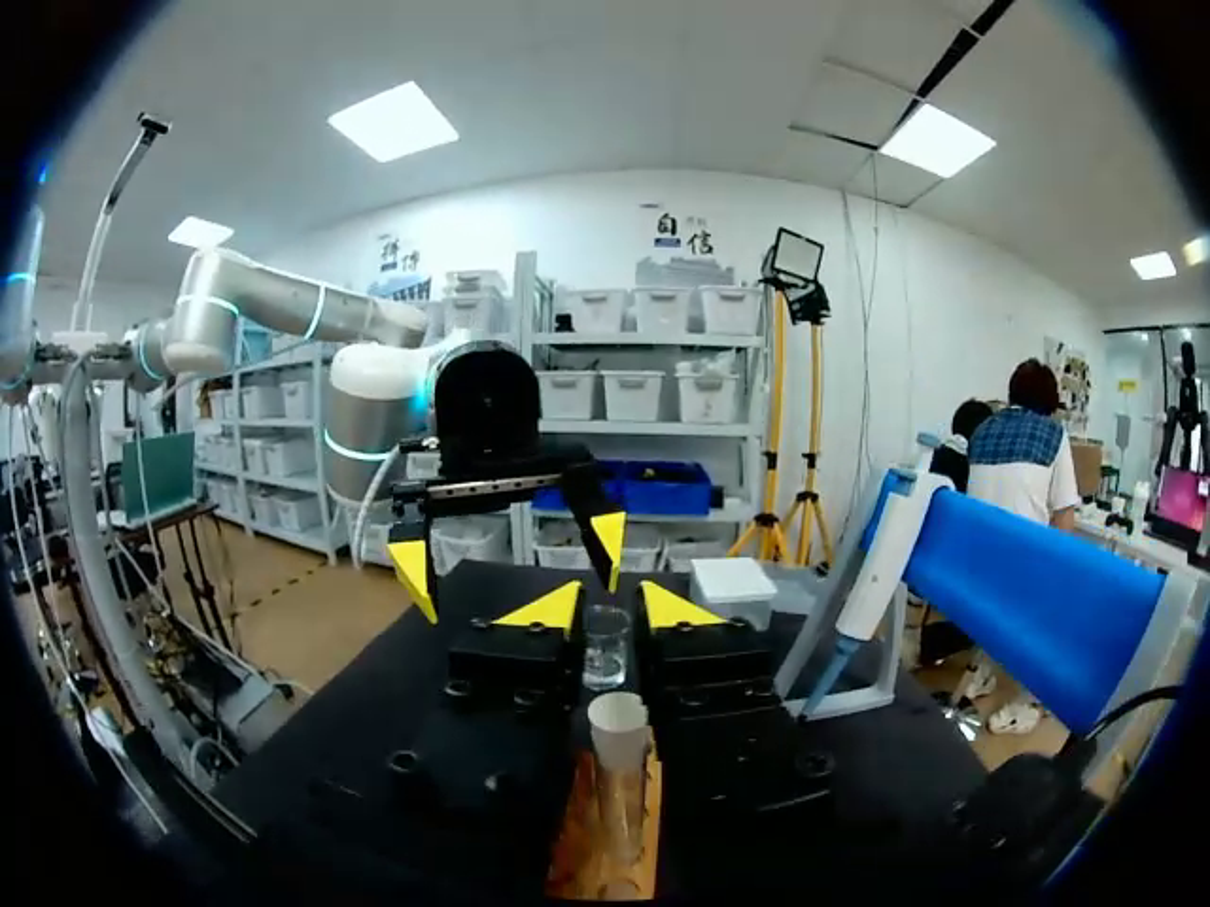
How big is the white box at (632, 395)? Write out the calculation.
Real span ~ 24.5 cm
Edge pixels: (605, 395), (658, 395)
Apparent span = 658 - 605 = 53 px
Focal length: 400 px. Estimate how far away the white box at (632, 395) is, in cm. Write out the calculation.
Distance = focal length * real span / apparent span = 400 * 24.5 / 53 = 184.9 cm
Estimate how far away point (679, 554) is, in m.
2.043
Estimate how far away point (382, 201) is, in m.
2.288
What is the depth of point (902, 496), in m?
0.204
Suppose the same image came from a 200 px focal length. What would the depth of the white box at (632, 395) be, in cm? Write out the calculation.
Distance = focal length * real span / apparent span = 200 * 24.5 / 53 = 92.5 cm
